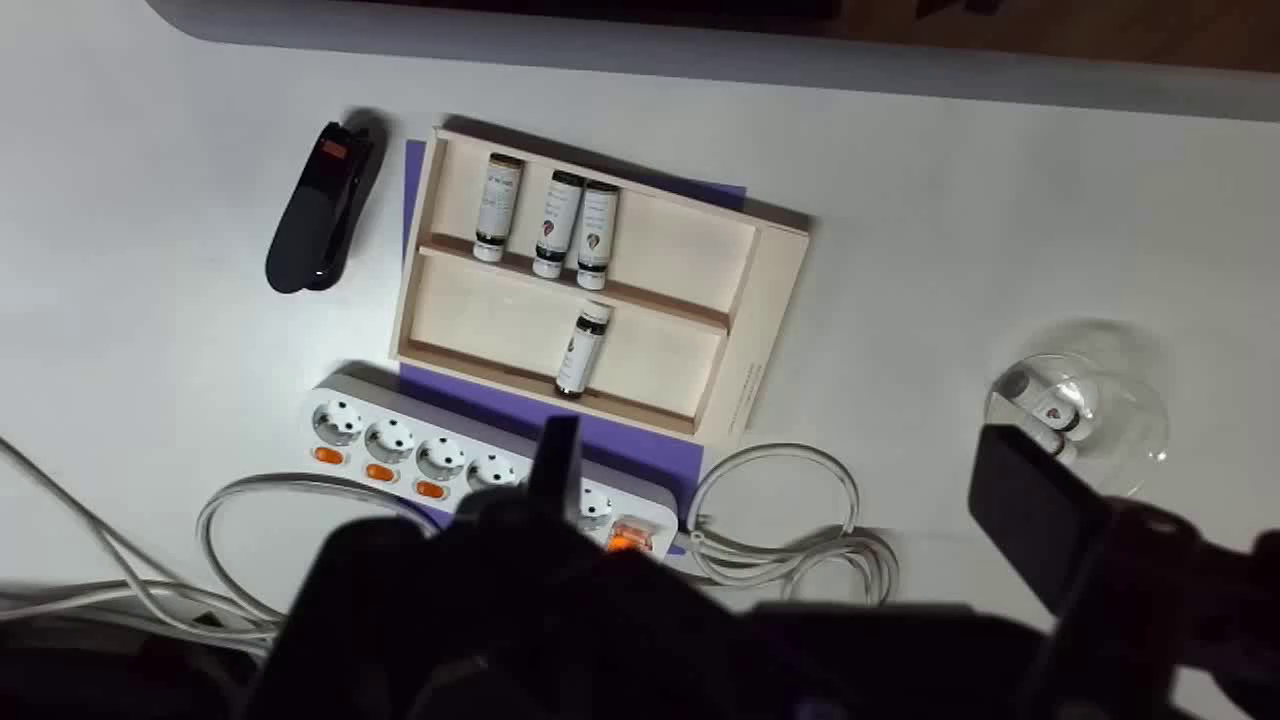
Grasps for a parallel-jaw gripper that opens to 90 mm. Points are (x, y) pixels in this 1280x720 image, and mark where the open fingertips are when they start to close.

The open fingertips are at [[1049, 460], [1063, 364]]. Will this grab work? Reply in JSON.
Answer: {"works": true}

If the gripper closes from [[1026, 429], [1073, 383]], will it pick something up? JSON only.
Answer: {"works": true}

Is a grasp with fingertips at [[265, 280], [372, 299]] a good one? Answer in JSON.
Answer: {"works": false, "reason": "off_balance"}

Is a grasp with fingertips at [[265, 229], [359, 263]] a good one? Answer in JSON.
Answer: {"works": true}

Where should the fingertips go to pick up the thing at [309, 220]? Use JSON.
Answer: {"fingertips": [[270, 195], [381, 221]]}

